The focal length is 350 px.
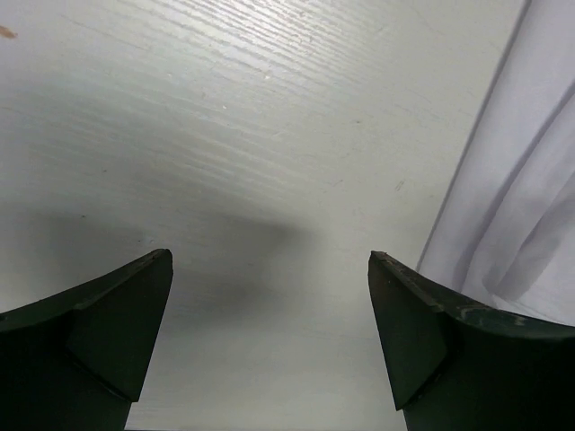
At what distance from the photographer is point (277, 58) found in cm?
16.4

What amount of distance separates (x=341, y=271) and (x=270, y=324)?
0.056 m

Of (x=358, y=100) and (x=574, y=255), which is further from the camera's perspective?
(x=574, y=255)

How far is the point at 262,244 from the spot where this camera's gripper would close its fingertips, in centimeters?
5.0

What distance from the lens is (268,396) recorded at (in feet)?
0.806

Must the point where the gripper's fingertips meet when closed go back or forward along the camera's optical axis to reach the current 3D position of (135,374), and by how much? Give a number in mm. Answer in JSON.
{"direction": "back", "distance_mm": 35}

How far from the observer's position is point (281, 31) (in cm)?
16.0

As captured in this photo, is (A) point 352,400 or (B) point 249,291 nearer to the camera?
(B) point 249,291

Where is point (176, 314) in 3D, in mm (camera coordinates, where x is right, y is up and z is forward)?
(-60, -55, 201)

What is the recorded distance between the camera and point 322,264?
0.707 feet

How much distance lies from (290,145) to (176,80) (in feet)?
0.205

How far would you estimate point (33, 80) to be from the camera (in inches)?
5.59

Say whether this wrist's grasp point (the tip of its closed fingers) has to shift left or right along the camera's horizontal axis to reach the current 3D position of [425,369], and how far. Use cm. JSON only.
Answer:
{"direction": "right", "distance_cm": 4.2}

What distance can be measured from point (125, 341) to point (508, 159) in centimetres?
23.8

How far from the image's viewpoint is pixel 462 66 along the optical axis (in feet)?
0.627

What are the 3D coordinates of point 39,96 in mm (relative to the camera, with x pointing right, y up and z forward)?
(-100, 51, 145)

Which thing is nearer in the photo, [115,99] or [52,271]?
[115,99]

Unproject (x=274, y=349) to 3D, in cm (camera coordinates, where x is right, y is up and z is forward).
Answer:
(-0.4, -8.6, 23.1)

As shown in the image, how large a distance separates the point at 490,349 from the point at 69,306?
0.301ft

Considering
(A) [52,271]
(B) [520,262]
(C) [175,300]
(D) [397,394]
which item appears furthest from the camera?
(B) [520,262]

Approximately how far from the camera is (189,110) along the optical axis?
0.162m

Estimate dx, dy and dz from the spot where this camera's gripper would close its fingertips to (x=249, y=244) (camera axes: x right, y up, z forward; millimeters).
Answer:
(-12, 2, 47)

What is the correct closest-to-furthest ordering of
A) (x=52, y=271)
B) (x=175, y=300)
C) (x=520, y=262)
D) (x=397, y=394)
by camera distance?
(x=397, y=394)
(x=52, y=271)
(x=175, y=300)
(x=520, y=262)

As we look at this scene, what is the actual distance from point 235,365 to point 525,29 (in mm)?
261

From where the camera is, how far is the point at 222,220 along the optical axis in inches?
7.37

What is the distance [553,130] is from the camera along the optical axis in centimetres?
22.5

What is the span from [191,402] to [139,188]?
14.8 cm
